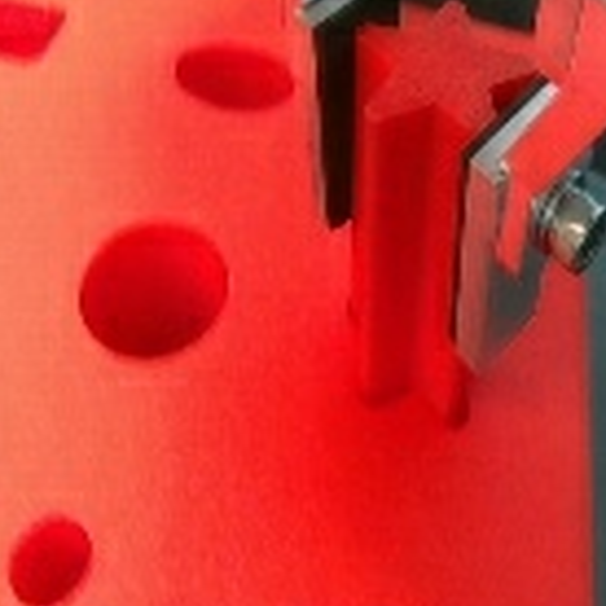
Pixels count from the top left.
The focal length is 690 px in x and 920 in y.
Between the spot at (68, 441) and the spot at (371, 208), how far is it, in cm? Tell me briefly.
It comes to 7.6 cm.
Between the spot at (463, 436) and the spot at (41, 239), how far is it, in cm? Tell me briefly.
It comes to 11.2 cm.
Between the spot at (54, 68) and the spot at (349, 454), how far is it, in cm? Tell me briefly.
It comes to 13.2 cm.
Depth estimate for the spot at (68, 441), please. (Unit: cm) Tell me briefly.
The spot at (68, 441) sits about 15.3 cm away.
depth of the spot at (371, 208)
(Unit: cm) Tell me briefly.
I'd estimate 13.1 cm.
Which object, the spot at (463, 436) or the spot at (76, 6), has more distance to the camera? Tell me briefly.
That would be the spot at (76, 6).
